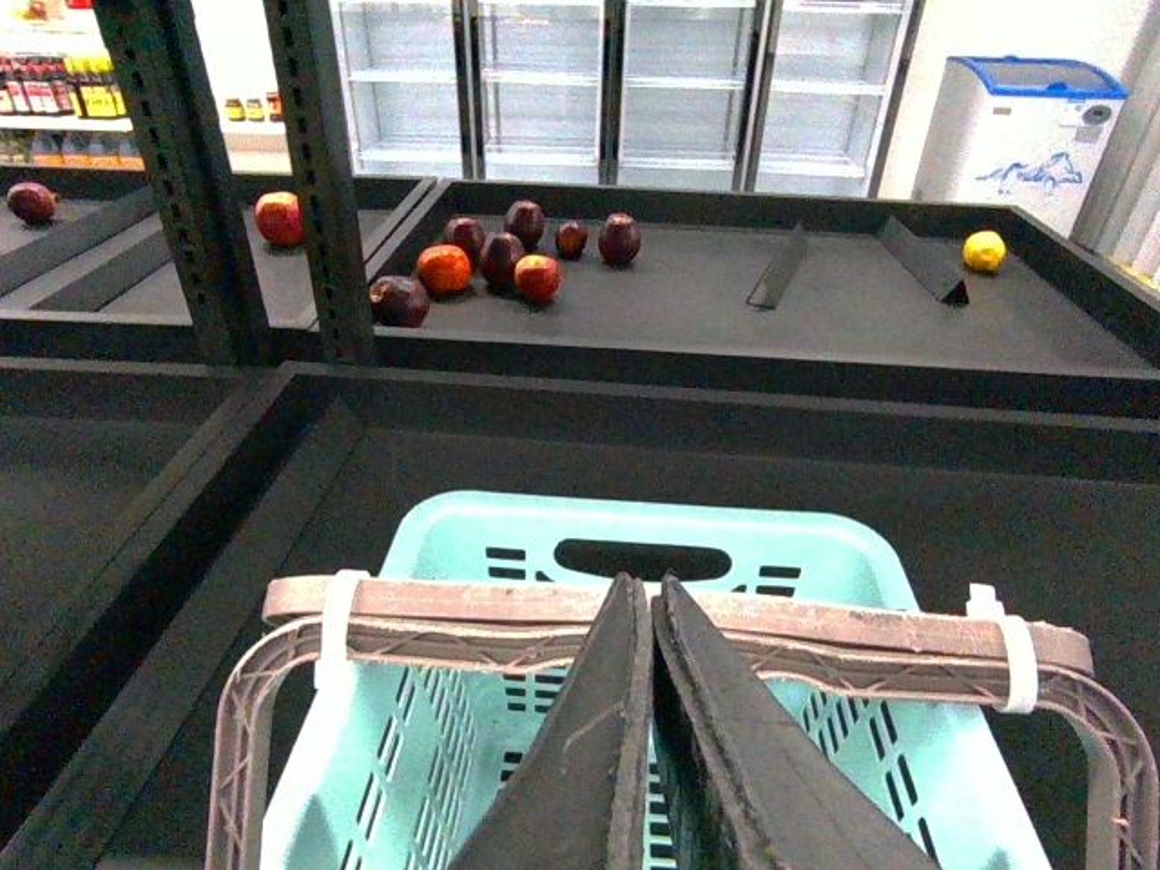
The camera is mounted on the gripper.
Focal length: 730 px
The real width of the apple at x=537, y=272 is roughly 71 mm.
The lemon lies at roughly 1287 mm from the camera.
